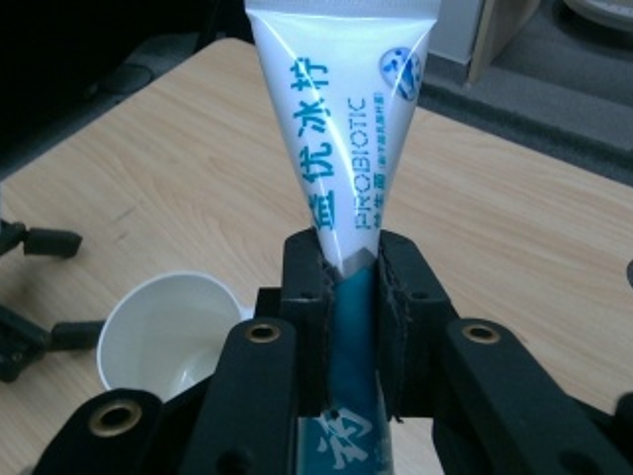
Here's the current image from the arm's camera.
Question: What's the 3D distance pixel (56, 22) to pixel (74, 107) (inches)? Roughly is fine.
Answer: 11 inches

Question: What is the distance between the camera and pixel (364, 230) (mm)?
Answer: 91 millimeters

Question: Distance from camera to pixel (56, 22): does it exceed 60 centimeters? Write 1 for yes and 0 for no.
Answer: 1

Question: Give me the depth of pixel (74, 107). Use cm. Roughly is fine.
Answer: 141 centimeters

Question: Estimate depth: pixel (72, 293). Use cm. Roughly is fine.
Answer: 35 centimeters

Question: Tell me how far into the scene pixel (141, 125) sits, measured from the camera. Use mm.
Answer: 469 millimeters

